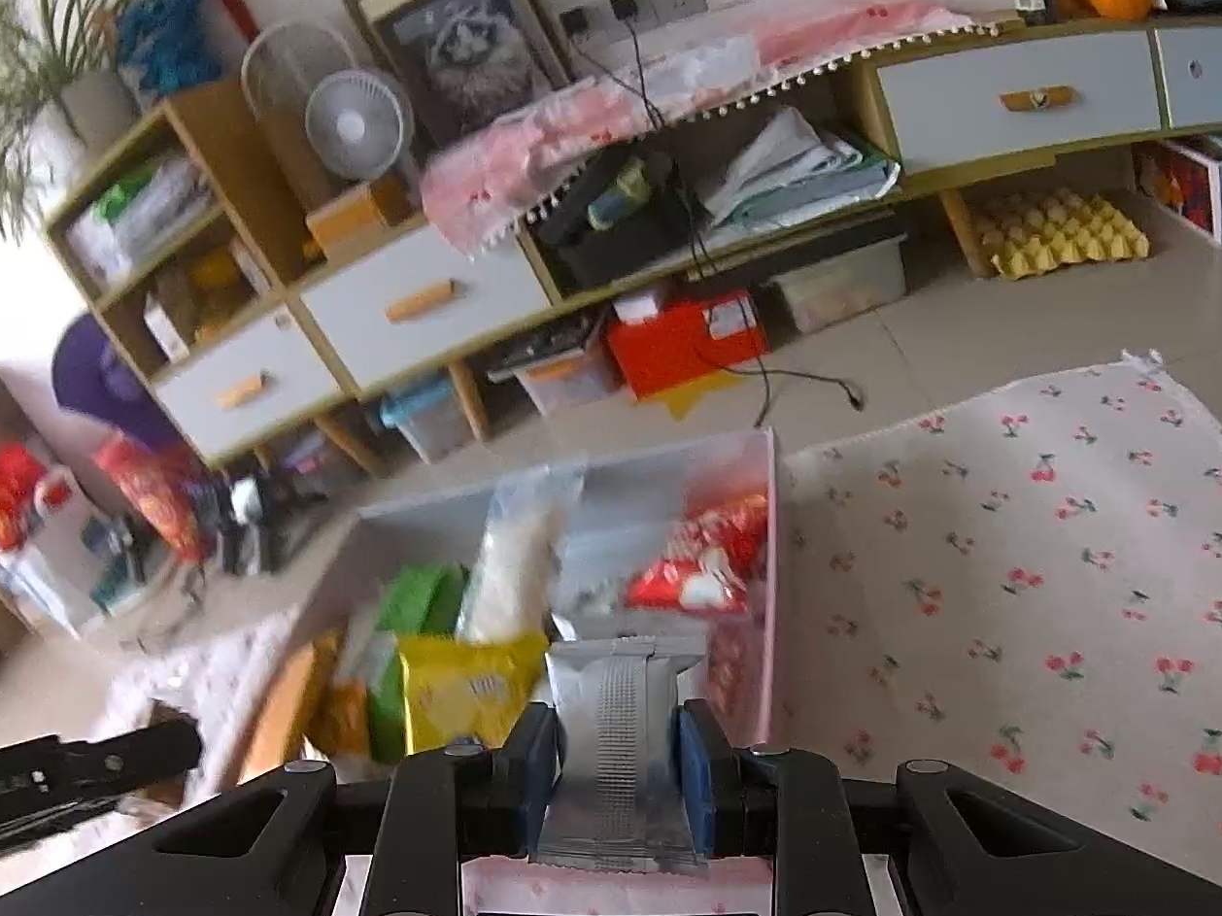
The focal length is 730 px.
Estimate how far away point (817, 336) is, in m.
1.077
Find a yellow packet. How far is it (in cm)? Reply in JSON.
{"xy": [458, 687], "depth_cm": 27.7}
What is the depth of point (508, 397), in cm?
127.3
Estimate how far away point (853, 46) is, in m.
0.769
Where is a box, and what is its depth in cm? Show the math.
Position in the image: (706, 336)
Edge pixels: (618, 365), (756, 315)
Size in pixels = sqrt((756 - 618)^2 + (365 - 315)^2) = 147 px
Actual size: about 22.9 cm
Distance = focal length * actual size / size in pixels = 730 * 22.9 / 147 = 113.7 cm
